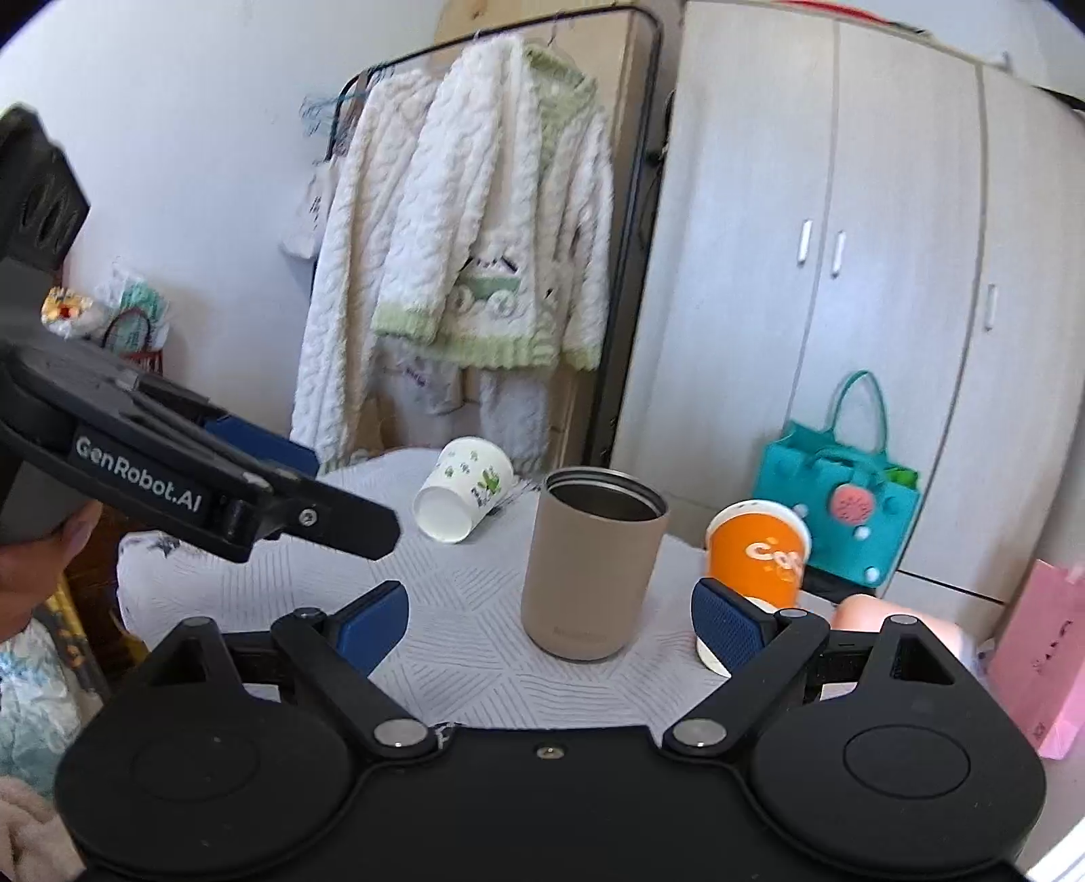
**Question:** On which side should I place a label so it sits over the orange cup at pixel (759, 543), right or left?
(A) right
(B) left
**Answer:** A

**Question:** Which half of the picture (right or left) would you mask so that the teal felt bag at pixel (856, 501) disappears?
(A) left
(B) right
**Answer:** B

